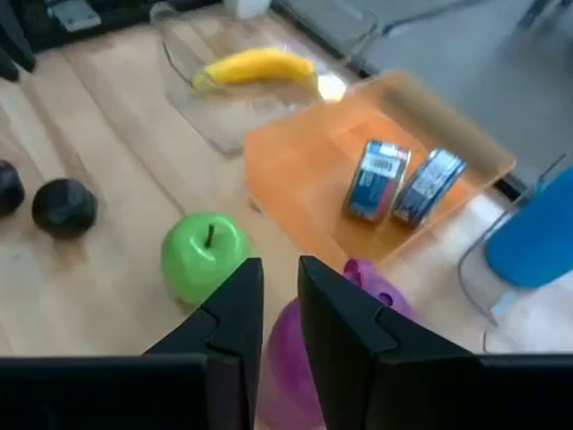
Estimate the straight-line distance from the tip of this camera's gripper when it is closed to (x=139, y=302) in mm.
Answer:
278

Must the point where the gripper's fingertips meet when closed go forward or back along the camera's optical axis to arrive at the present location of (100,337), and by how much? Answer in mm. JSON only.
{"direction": "forward", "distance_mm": 211}

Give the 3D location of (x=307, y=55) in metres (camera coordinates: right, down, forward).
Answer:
(0.031, -0.248, 0.606)

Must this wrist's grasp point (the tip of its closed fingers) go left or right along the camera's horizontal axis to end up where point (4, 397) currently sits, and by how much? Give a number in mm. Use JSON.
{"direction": "left", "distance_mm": 25}

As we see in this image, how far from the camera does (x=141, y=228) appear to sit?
38.6 centimetres

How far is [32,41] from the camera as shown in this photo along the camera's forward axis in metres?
0.493

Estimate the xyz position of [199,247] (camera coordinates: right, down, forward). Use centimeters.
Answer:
(-7.1, 2.7, 31.3)

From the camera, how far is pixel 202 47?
0.573 m

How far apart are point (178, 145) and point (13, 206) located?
7.35 inches

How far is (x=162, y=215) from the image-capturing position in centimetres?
40.0

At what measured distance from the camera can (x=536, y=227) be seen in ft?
1.272

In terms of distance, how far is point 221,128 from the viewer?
1.593ft

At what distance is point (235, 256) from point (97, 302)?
0.138 metres

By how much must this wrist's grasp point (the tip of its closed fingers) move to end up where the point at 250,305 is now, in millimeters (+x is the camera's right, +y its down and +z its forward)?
(-8, 0, -35)

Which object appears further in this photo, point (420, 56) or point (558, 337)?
point (420, 56)

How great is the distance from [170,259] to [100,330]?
3.66 inches

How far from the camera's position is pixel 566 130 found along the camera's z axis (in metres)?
2.119

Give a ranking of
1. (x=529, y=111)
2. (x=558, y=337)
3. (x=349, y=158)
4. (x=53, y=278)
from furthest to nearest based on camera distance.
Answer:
(x=529, y=111) → (x=349, y=158) → (x=558, y=337) → (x=53, y=278)

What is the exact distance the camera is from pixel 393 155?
38.9cm

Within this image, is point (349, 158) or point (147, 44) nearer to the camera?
point (349, 158)

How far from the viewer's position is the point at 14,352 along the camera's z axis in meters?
0.300

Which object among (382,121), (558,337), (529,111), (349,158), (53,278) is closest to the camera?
(53,278)

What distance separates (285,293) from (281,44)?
0.413 metres

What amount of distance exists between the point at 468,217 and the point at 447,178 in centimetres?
11.5

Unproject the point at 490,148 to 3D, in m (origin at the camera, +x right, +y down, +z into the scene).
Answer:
(0.234, -0.077, 0.470)

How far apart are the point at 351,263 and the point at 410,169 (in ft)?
1.084
